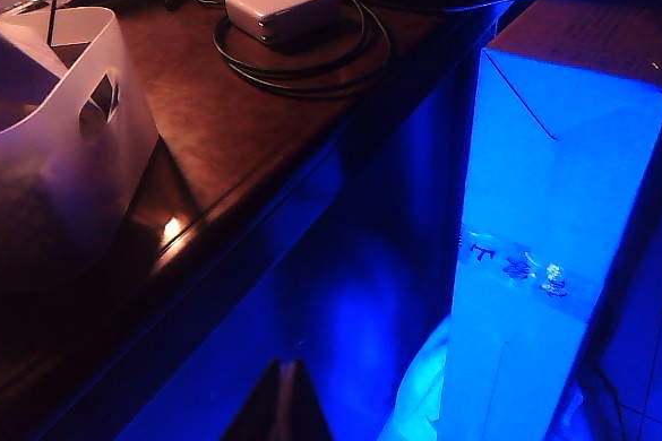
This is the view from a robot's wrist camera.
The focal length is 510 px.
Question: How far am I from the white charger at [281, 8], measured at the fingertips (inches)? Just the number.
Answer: 15.3

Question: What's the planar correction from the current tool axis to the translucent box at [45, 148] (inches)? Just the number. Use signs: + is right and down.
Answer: [-4.5, 1.0]

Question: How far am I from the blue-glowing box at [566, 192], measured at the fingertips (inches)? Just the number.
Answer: 12.6

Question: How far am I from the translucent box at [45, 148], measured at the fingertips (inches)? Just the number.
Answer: 6.7

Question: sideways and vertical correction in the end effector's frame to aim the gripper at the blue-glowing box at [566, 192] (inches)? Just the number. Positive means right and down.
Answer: [6.6, 4.9]

